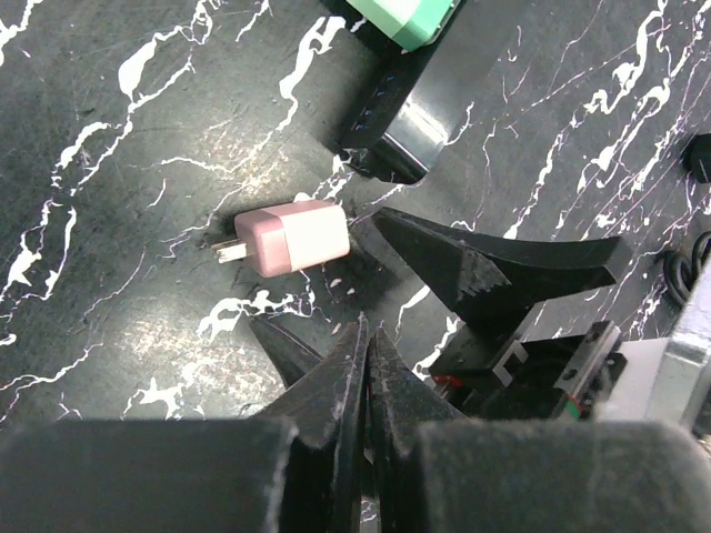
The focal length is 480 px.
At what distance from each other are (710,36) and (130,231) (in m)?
0.455

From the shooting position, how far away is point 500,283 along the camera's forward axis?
221mm

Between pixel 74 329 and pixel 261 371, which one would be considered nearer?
pixel 74 329

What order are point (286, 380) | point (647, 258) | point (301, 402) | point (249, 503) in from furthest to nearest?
point (647, 258) → point (286, 380) → point (301, 402) → point (249, 503)

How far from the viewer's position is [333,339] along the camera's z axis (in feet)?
0.952

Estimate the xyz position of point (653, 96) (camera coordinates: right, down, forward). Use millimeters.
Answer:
(233, -133, 364)

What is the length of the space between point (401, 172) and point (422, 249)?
0.040 m

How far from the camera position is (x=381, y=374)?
99 mm

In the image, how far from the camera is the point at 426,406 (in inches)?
3.25

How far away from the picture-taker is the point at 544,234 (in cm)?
34.6

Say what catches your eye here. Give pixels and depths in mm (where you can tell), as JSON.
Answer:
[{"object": "pink plug", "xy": [289, 239], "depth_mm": 219}, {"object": "socket strip", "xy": [400, 122], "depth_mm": 223}, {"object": "green plug", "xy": [406, 17]}]

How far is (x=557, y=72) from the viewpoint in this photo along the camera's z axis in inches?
12.52

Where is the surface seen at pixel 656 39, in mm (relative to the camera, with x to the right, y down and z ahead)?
(227, -171, 351)

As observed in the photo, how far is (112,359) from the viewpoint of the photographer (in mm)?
240

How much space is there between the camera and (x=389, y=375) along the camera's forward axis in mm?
97

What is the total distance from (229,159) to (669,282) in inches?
14.97

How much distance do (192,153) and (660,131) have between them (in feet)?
1.176

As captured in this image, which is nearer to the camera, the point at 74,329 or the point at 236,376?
the point at 74,329
